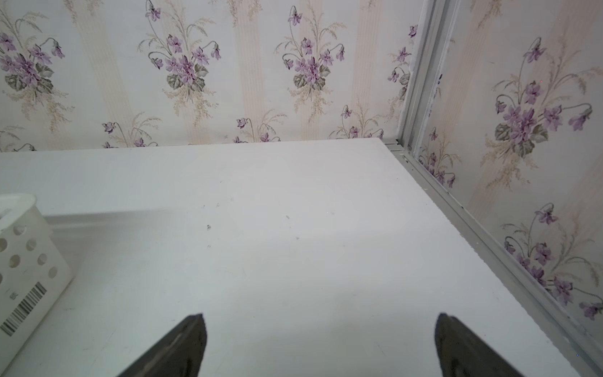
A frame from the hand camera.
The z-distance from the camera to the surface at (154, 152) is 0.436 meters.
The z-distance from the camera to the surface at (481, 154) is 0.357 meters.
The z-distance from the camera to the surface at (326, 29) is 0.423 meters.
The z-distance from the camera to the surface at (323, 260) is 0.251 meters.
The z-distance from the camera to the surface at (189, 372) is 0.088 meters.
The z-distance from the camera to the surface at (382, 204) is 0.321 meters.
